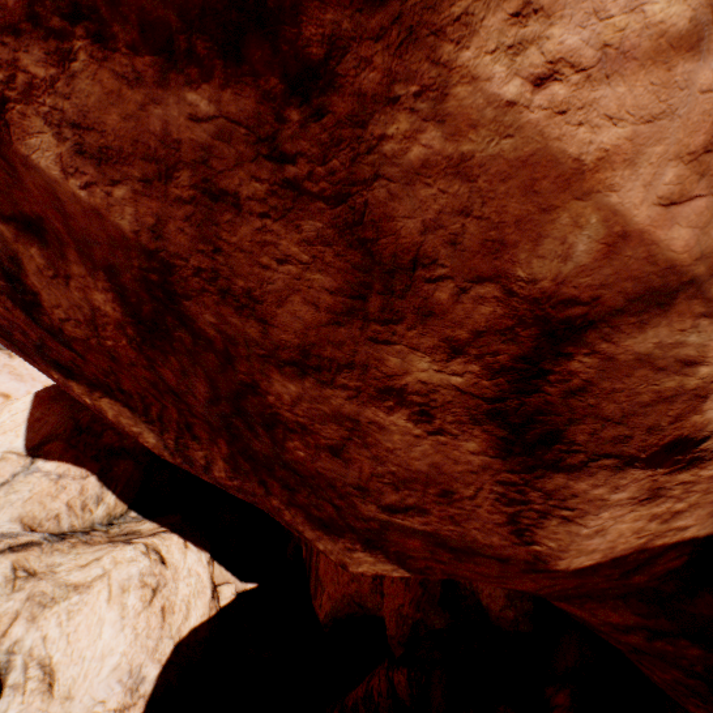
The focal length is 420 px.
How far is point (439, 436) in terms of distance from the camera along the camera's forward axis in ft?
5.55

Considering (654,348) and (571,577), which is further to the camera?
(571,577)

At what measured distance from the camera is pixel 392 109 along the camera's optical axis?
1027 mm

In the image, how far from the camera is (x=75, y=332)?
2458 mm

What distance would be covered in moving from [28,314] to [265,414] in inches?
61.4

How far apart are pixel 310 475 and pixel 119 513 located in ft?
35.8

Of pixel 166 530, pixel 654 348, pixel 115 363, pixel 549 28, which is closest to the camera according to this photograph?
pixel 549 28

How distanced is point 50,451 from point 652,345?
38.0 feet

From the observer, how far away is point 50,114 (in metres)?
1.43

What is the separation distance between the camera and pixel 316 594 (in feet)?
34.5

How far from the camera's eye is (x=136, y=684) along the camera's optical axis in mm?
8162

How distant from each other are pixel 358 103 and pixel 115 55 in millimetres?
762

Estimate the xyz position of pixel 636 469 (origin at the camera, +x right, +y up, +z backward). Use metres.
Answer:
(1.04, -0.42, -1.50)

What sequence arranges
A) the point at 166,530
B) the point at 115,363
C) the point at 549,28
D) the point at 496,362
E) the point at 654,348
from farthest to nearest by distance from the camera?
the point at 166,530
the point at 115,363
the point at 496,362
the point at 654,348
the point at 549,28

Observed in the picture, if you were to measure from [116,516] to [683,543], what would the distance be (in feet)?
40.4

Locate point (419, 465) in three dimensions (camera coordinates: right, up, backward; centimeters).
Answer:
(29, -49, -184)

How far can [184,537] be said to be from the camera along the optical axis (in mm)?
10224

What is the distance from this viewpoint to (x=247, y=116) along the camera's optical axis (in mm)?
1201

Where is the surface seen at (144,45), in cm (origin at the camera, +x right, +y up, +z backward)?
(-58, 85, -121)

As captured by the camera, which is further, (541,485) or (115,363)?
(115,363)

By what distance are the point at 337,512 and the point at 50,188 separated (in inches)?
92.7

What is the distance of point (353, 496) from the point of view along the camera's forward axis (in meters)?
2.31

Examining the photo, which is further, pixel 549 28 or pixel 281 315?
pixel 281 315
